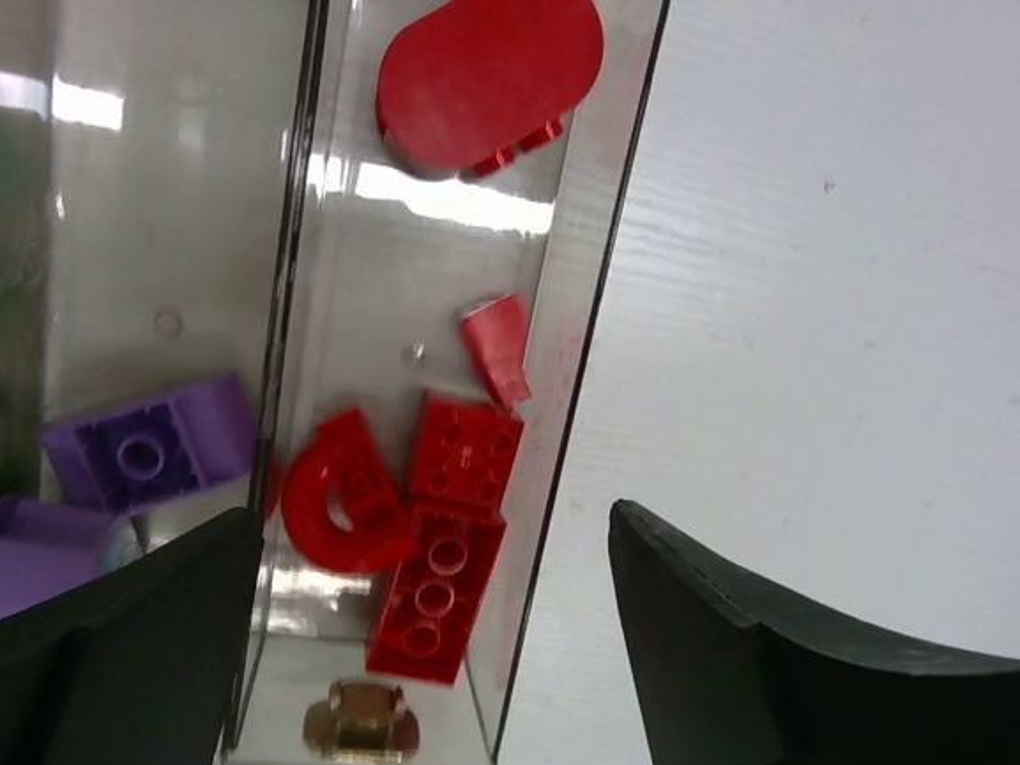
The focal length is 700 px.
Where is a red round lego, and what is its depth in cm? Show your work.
Location: (483, 78)
Opposite edges: (379, 87), (591, 87)
Size in pixels = 591 − 379 = 212 px
Physical size ≈ 5.6 cm
Distance = focal length × physical size / size in pixels = 700 × 5.6 / 212 = 18.5 cm
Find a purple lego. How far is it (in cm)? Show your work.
Location: (138, 454)
Opposite edges: (140, 400), (167, 499)
Size in pixels = √((167 − 140)² + (499 − 400)²) = 103 px
Physical size ≈ 3.1 cm
Distance = focal length × physical size / size in pixels = 700 × 3.1 / 103 = 21.1 cm
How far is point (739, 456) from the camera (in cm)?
25.9
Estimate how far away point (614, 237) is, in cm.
22.6
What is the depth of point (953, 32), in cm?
22.7
